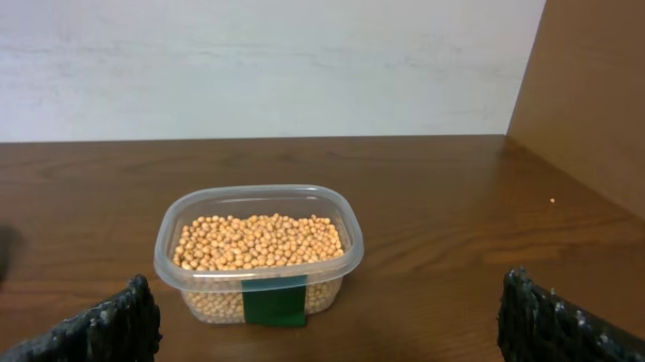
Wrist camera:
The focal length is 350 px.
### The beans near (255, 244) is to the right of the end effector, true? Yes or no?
no

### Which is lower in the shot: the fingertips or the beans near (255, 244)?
The fingertips.

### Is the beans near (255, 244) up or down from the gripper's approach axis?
Down.

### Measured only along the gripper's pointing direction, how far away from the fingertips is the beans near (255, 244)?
Roughly 6.3 in.

